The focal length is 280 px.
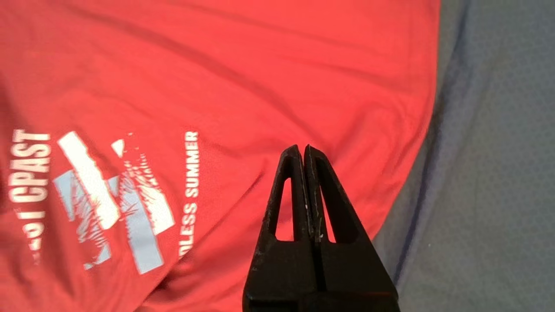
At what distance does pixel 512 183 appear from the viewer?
0.249 metres

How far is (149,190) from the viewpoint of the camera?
0.775ft

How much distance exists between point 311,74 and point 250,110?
0.062 m

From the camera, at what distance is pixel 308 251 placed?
0.079m

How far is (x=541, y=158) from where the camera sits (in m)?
0.246

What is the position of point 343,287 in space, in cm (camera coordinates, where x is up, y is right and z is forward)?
(-3.2, 1.6, 6.7)

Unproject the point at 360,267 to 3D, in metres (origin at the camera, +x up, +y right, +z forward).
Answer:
(-0.029, 0.022, 0.073)

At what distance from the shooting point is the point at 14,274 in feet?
0.831

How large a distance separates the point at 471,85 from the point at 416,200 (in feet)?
0.369

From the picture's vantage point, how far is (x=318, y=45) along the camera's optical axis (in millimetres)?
247

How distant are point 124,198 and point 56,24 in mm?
165

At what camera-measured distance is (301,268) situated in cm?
7.3

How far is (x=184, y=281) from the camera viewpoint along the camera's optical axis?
0.255m

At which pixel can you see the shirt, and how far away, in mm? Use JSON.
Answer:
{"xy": [260, 65], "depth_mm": 247}

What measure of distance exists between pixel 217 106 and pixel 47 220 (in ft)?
0.636
